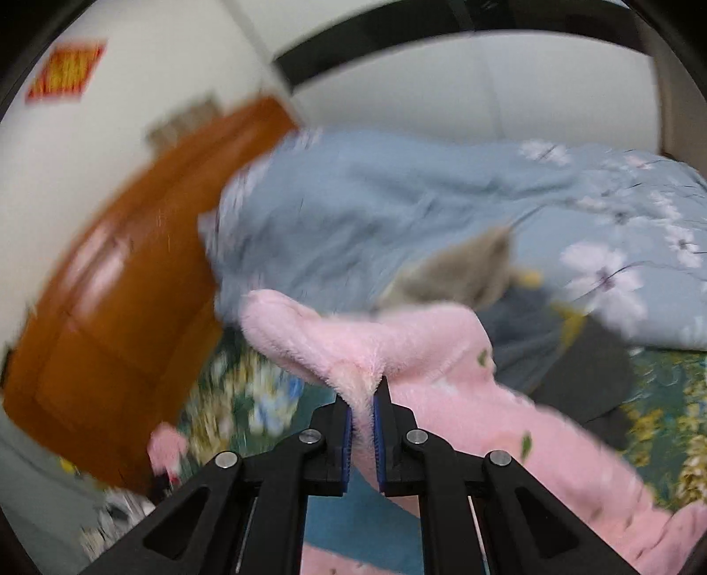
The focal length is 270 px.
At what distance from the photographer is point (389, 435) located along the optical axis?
0.260ft

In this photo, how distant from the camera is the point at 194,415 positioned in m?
0.694

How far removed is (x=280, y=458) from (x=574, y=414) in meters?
0.390

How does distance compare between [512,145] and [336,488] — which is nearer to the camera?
[336,488]

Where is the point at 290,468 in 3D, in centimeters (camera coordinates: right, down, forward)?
(-1.8, 4.5, 6.5)

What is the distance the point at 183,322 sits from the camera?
2.522 feet

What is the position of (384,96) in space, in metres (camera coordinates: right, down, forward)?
(0.149, -1.110, 1.136)

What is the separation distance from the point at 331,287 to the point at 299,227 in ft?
0.644

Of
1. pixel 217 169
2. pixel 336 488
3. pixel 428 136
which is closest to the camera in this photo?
pixel 336 488

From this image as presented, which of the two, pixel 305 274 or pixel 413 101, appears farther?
pixel 413 101

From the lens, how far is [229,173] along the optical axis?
0.893 metres

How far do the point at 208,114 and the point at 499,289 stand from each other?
4.644 feet

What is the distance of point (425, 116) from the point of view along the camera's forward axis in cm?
113.7

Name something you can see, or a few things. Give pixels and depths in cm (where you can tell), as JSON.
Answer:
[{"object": "orange wooden headboard", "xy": [111, 310]}, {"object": "light blue daisy duvet", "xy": [420, 212], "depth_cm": 72.6}]

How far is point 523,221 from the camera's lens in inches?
22.25

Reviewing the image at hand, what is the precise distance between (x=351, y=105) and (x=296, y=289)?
120.1 cm

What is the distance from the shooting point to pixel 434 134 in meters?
1.191

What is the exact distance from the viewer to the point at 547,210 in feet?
1.826
